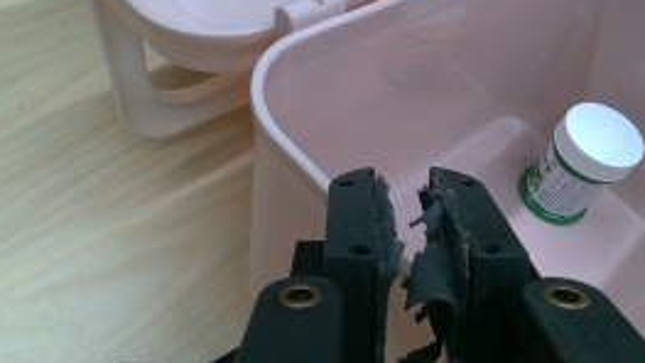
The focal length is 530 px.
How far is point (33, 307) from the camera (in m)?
0.21
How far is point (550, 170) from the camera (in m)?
0.27
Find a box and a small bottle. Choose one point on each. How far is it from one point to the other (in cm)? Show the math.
Box: at (435, 79), depth: about 22.5 cm
Small bottle: at (594, 153), depth: about 24.3 cm
Difference in the image plane: about 8.1 cm
Depth difference = 24.3 - 22.5 = 1.8 cm
Total distance = sqrt(difference in the image plane^2 + depth difference^2) = sqrt(8.1^2 + 1.8^2) = 8.3 cm
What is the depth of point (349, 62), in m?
0.17
